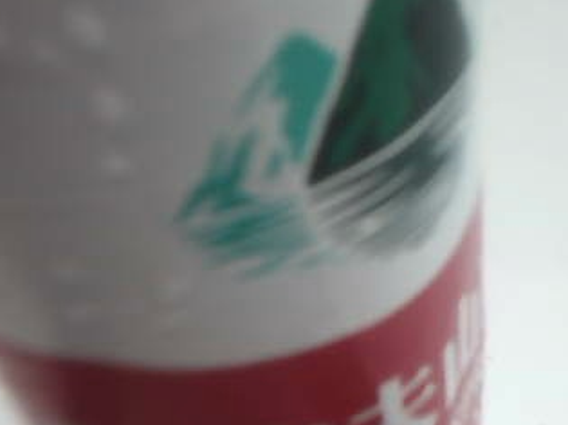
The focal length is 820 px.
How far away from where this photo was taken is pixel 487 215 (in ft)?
0.705

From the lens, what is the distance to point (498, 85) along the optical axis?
26.7cm

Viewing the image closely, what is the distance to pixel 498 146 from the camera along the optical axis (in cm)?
23.9

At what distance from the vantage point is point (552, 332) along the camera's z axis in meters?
0.179

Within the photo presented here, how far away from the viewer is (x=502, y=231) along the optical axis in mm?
209

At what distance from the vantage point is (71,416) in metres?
0.081

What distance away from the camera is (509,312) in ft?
0.609

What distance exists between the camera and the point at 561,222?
0.208 m
